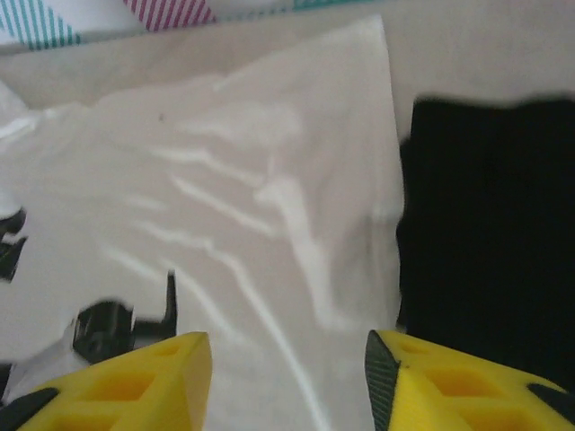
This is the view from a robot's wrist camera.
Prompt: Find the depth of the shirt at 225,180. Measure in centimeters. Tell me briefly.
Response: The range from the camera to the shirt at 225,180 is 31.6 centimeters.

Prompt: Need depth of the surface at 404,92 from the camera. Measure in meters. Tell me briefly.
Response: The distance from the camera to the surface at 404,92 is 0.290 meters.

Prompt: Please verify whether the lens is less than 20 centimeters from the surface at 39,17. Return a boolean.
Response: False

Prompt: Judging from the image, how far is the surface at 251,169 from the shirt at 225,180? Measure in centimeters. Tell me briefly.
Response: Going straight from the surface at 251,169 to the shirt at 225,180 covers 2.6 centimeters.

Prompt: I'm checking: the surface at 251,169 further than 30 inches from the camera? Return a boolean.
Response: False

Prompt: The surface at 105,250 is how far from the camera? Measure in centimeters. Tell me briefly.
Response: The range from the camera to the surface at 105,250 is 33.4 centimeters.

